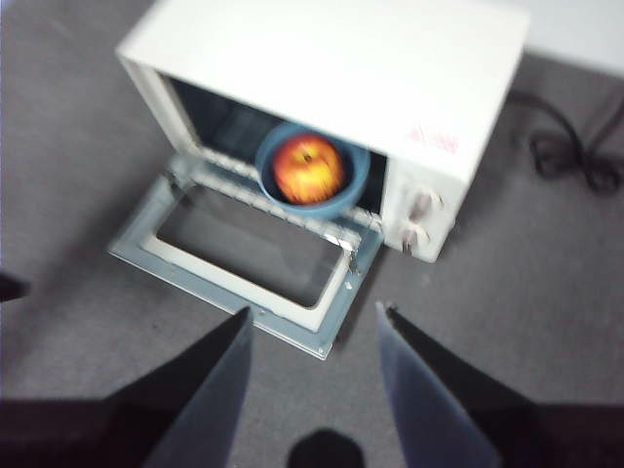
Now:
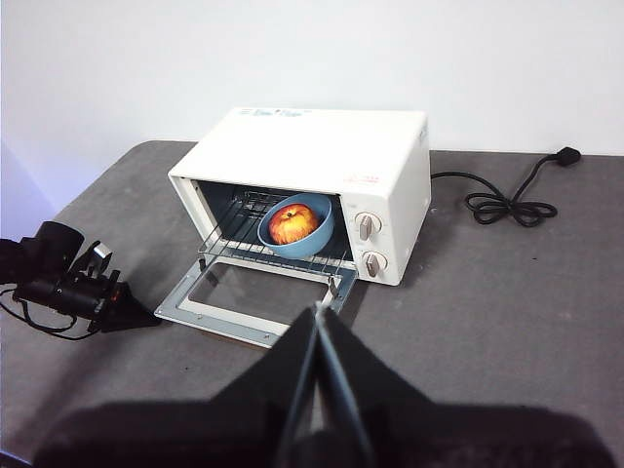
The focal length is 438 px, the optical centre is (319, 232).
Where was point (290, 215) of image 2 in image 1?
[307, 159]
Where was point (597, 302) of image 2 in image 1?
out of view
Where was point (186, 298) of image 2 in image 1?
[154, 236]
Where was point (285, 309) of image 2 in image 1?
[282, 266]
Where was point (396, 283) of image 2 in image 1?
[432, 260]
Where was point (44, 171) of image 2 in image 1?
out of view
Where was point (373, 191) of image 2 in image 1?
[448, 168]
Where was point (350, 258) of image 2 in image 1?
[376, 215]
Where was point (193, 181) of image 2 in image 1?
[164, 78]
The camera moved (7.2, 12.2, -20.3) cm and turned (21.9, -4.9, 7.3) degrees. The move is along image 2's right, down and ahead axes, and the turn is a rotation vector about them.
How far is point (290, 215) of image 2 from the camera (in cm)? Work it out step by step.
Match in image 1: (307, 159)
Lens distortion: small
With the camera's turn undone = (307, 159) rotated by (-21.9, 4.9, -7.3) degrees = (347, 328)
Parallax in y = 328 - 215 = 113 px
Pixels from centre = 328 - 232 = 96 px
Depth = (focal length · move down - pixels from centre · move ahead) / parallax = (438 · 12.2 - 96 · (-20.3)) / 113 = (5343.6 - (-1948.8)) / 113 = 7292.4 / 113 = 64.5 cm
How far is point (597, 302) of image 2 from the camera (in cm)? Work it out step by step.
Match in image 1: out of view, so can't triangulate
Depth by eye ≈ 60.9 cm
